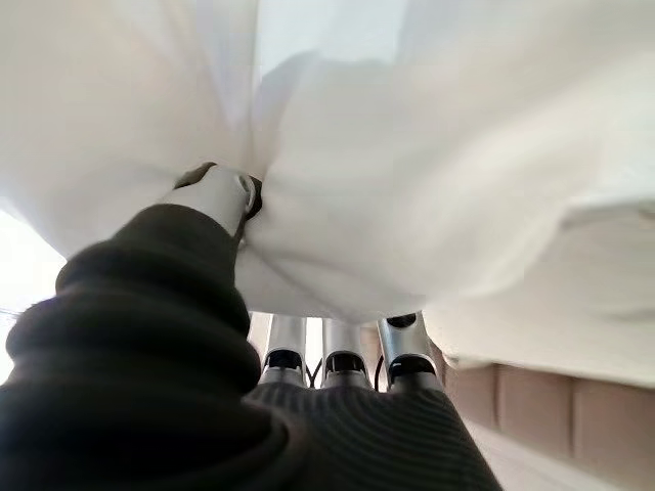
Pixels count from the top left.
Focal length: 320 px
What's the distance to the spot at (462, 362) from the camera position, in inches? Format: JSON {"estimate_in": 35.2}
